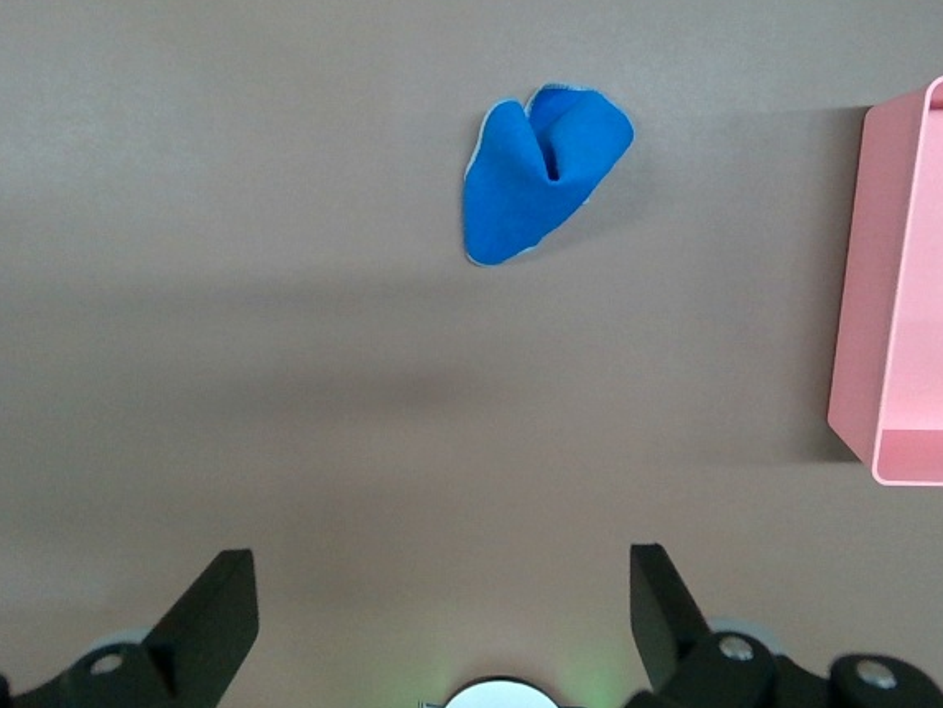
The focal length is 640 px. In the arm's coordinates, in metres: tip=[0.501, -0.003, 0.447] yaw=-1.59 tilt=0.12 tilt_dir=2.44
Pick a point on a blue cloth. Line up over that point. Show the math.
Blue cloth: at (540, 160)
Where the gripper would land: (507, 287)
Gap right in the picture: about 0.029 m
Gap up in the picture: about 0.114 m
Picture right, in the arm's axes = (cos(yaw), sin(yaw)) = (cos(-1.59), sin(-1.59)) = (-0.019, -1.000)
Picture up, in the arm's axes = (-sin(yaw), cos(yaw)) = (1.000, -0.019)
Move = gap right * picture right + gap up * picture up = 0.029 * (-0.019, -1.000) + 0.114 * (1.000, -0.019) = (0.113, -0.031) m
Goal = tip + move = (0.501, -0.003) + (0.113, -0.031) = (0.614, -0.034) m
Distance to move = sqrt(0.113^2 + (-0.031)^2) = 0.117 m
Lined up before the move (within 0.02 m)? 0.117 >= 0.02, so no
